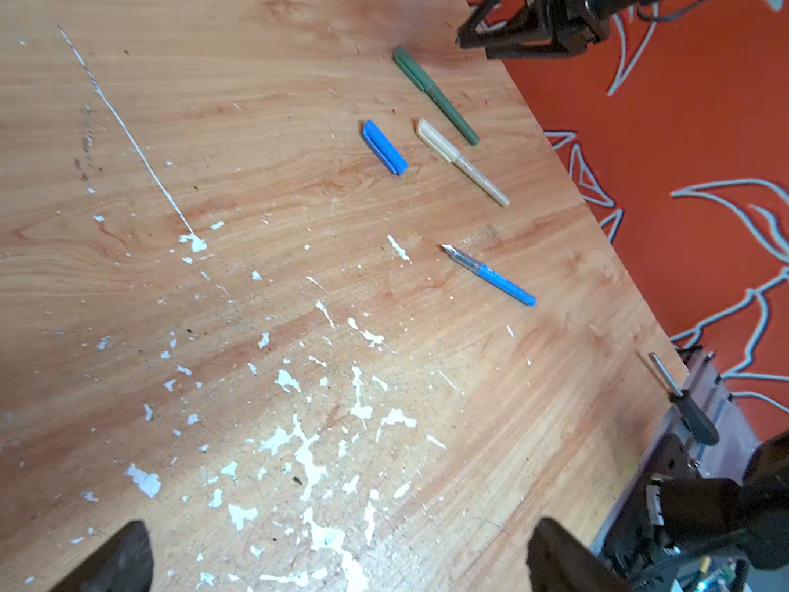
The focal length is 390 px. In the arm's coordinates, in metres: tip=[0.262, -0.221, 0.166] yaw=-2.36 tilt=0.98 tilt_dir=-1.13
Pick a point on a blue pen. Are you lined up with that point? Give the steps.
Blue pen: pixel (493, 278)
Spot straight below the gripper: (213, 527)
Offset right in the picture ≈ 0.245 m
Offset up in the picture ≈ 0.203 m
Picture right, in the arm's axes = (cos(yaw), sin(yaw)) = (cos(-2.36), sin(-2.36)) = (-0.710, -0.704)
Picture up, in the arm's axes = (-sin(yaw), cos(yaw)) = (0.704, -0.710)
Move = offset right × picture right + offset up × picture up = 0.245 × (-0.710, -0.704) + 0.203 × (0.704, -0.710) = (-0.031, -0.317) m
Goal = tip + move = (0.262, -0.221) + (-0.031, -0.317) = (0.231, -0.538) m
Distance to move = √((-0.031)² + (-0.317)²) = 0.319 m
Lined up (within 0.02 m)? 0.319 ≥ 0.02, so no
